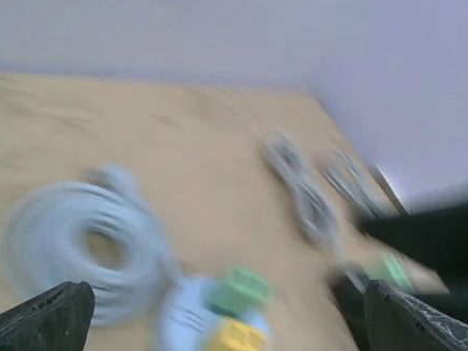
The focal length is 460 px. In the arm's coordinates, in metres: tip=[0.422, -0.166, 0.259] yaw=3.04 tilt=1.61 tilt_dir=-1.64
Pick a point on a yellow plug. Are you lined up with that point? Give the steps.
Yellow plug: pixel (234, 348)
Where the gripper would land, going straight down: below the picture
Error right in the picture ≈ 0.106 m
Error up in the picture ≈ 0.089 m
Picture right, in the arm's axes = (cos(yaw), sin(yaw)) = (cos(3.04), sin(3.04)) = (-0.995, 0.101)
Picture up, in the arm's axes = (-sin(yaw), cos(yaw)) = (-0.101, -0.995)
Move = error right · picture right + error up · picture up = 0.106 · (-0.995, 0.101) + 0.089 · (-0.101, -0.995) = (-0.114, -0.078) m
Target = tip + move = (0.422, -0.166) + (-0.114, -0.078) = (0.308, -0.244) m
Length of the move = √((-0.114)² + (-0.078)²) = 0.138 m
Lined up (within 0.02 m)? 0.138 ≥ 0.02, so no
